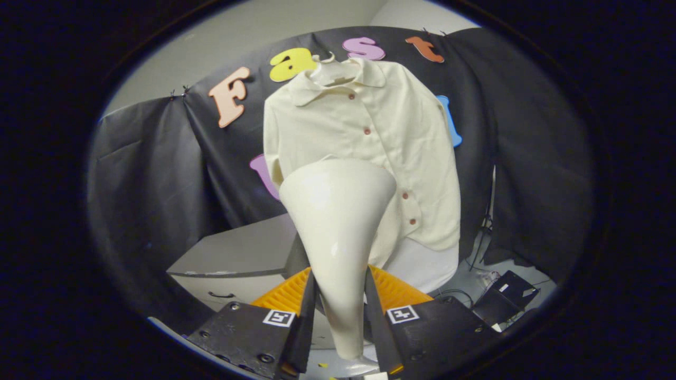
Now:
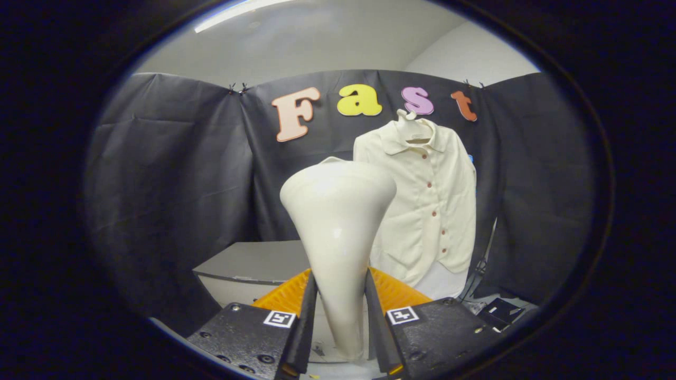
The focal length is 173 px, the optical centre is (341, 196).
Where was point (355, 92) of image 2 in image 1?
[286, 57]
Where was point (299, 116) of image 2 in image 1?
[233, 97]
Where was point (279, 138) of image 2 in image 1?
[220, 124]
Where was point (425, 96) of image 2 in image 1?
[373, 43]
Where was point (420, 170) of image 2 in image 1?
[348, 114]
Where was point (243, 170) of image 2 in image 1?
[195, 165]
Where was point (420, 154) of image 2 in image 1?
[345, 95]
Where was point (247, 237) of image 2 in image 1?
[214, 229]
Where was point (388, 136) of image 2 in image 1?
[297, 86]
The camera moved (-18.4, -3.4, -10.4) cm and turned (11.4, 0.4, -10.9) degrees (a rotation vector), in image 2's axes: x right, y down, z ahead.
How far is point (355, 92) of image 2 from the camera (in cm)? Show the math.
In image 1: (286, 57)
Lens distortion: too large to triangulate
Depth by eye ≈ 72.6 cm
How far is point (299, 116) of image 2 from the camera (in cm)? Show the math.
In image 1: (233, 97)
Lens distortion: too large to triangulate
Depth by eye ≈ 73.1 cm
